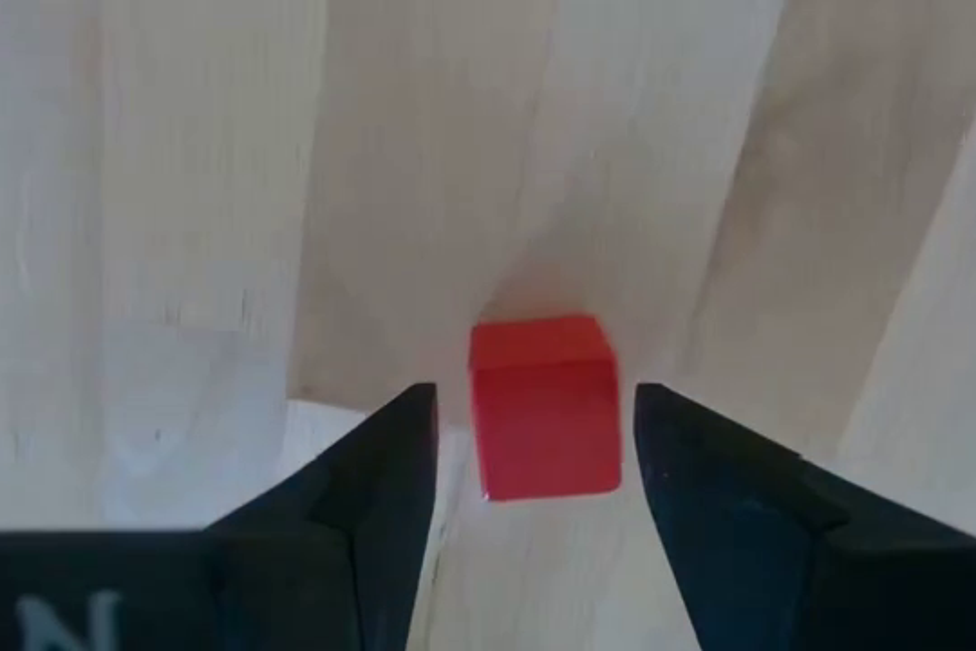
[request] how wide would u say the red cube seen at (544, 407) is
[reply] 2.9 cm or so.
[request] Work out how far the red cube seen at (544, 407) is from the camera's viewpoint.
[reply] Somewhere near 11.8 cm.
